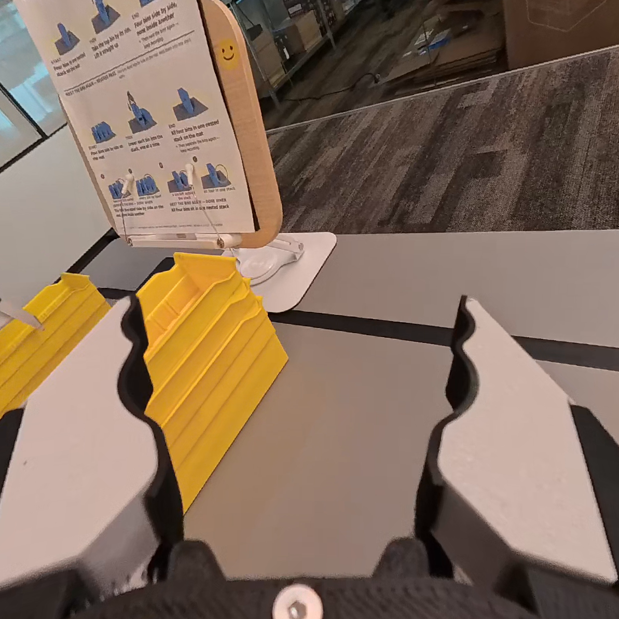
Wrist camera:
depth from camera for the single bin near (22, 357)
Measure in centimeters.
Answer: 60.9cm
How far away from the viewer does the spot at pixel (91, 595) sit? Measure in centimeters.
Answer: 6.0cm
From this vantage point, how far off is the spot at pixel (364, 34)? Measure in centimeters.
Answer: 430.7cm
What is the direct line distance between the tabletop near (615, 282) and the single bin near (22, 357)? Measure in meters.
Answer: 0.749m
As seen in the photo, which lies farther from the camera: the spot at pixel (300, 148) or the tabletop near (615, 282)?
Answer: the spot at pixel (300, 148)
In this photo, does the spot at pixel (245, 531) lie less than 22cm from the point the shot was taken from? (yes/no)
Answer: no
